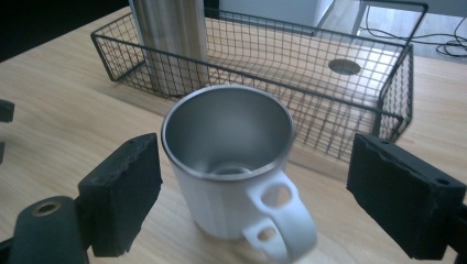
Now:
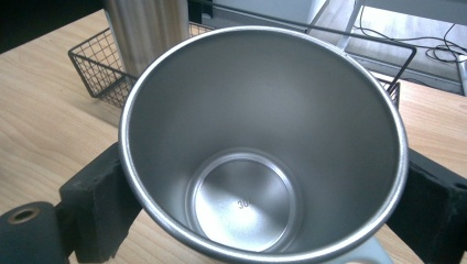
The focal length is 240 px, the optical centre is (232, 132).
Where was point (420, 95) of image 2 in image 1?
[434, 67]
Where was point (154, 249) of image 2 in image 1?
[177, 207]
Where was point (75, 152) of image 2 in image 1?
[97, 128]
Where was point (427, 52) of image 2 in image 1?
[438, 48]
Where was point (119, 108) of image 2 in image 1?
[137, 90]
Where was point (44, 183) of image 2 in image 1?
[70, 154]
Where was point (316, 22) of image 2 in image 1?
[322, 25]
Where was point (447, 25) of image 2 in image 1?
[456, 21]
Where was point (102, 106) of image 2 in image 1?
[122, 89]
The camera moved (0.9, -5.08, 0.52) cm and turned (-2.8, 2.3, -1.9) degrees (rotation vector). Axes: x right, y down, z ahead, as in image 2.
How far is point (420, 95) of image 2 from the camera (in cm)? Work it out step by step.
Same point in image 1: (434, 67)
Lens distortion: small
Without the rotation = (434, 67) rotated by (2.8, -2.3, 1.9) degrees = (423, 63)
Parallax in y = 63 - 95 = -32 px
Pixels from centre = 63 - 132 = -69 px
Depth = (focal length * move down - pixels from centre * move ahead) / parallax = (240 * (-5.08) - (-69) * 0.52) / (-32) = (-1219.2 - (-35.88)) / (-32) = -1183.32 / (-32) = 37.0 cm
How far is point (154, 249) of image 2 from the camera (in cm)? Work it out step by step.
Same point in image 1: (177, 207)
Lens distortion: small
Without the rotation = (177, 207) rotated by (2.8, -2.3, 1.9) degrees = (165, 193)
Parallax in y = 193 - 249 = -56 px
Pixels from centre = 193 - 132 = 61 px
Depth = (focal length * move down - pixels from centre * move ahead) / parallax = (240 * (-5.08) - 61 * 0.52) / (-56) = (-1219.2 - 31.72) / (-56) = -1250.92 / (-56) = 22.3 cm
